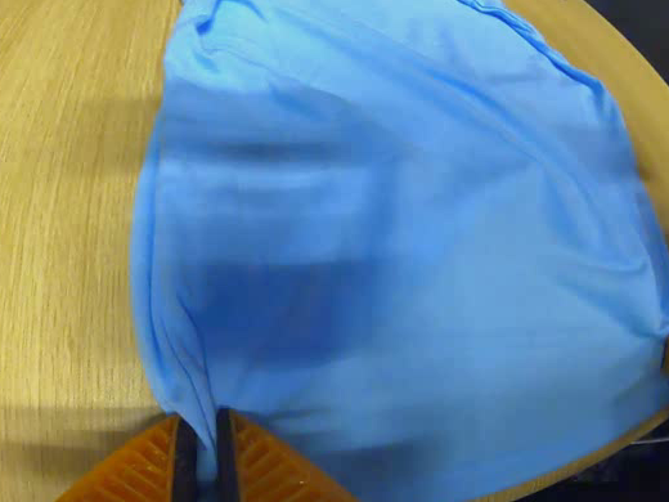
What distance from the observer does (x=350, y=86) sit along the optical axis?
20.6cm

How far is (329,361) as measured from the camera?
0.479 feet

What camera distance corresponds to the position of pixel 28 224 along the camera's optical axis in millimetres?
141

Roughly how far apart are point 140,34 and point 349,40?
0.427 ft

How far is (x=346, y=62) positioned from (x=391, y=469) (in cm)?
22.8

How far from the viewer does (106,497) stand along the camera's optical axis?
0.076 meters

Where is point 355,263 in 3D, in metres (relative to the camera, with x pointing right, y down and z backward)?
(0.009, 0.005, -0.161)

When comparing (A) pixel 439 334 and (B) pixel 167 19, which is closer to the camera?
(A) pixel 439 334

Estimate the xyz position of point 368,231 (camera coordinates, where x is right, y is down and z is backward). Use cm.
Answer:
(1.4, -0.9, -16.8)

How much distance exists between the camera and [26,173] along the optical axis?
0.149 meters

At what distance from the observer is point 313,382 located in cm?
14.2

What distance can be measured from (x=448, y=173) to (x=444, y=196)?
1.6 centimetres

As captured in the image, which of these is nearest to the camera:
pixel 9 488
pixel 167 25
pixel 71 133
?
pixel 9 488

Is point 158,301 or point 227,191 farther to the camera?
point 227,191

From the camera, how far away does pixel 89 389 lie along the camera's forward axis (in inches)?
4.90

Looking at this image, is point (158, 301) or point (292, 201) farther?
point (292, 201)

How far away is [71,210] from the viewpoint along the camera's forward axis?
149mm

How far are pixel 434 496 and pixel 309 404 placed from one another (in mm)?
73

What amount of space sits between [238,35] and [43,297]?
7.68 inches

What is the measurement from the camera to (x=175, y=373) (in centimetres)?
13.2

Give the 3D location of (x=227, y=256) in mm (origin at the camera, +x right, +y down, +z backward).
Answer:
(-40, 2, -150)

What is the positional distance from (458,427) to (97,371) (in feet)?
0.477

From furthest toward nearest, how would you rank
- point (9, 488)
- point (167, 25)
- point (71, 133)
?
point (167, 25)
point (71, 133)
point (9, 488)
